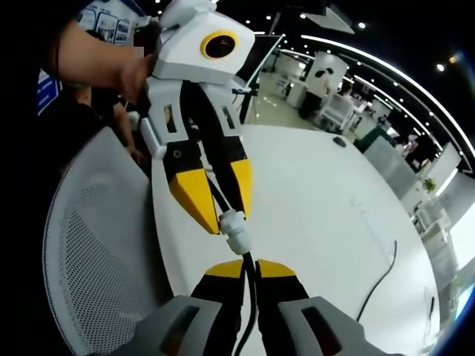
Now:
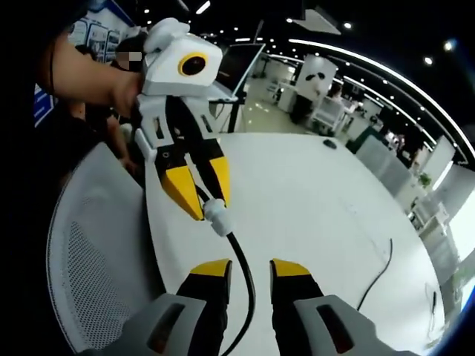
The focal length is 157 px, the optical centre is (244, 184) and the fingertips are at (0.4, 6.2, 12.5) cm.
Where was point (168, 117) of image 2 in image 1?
[183, 106]
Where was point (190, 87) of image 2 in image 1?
[212, 73]
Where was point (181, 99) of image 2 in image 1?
[200, 86]
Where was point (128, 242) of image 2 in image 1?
[132, 235]
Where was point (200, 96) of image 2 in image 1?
[224, 84]
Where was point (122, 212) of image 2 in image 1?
[127, 202]
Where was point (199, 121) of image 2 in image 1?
[220, 114]
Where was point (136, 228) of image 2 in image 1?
[140, 219]
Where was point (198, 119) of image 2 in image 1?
[219, 111]
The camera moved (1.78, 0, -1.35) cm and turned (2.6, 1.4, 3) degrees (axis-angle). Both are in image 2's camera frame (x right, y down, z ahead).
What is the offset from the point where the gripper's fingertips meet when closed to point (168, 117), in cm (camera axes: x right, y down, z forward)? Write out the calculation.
Match in image 1: (183, 106)
Lens distortion: too large to triangulate
Estimated depth ≈ 14.8 cm
Right of the camera ≈ -8.4 cm
Down from the camera ≈ -7.4 cm
From the fingertips = (right, down, depth) - fingertips = (-8.4, -7.4, 14.8) - (0.4, 6.2, 12.5) = (-8.8, -13.6, 2.3) cm
Between the fingers? no
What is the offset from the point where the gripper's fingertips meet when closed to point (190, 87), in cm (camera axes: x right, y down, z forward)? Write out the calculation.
Match in image 1: (212, 73)
Lens distortion: too large to triangulate
Estimated depth ≈ 13.2 cm
Right of the camera ≈ -5.5 cm
Down from the camera ≈ -9.9 cm
From the fingertips = (right, down, depth) - fingertips = (-5.5, -9.9, 13.2) - (0.4, 6.2, 12.5) = (-5.9, -16.1, 0.7) cm
Between the fingers? no
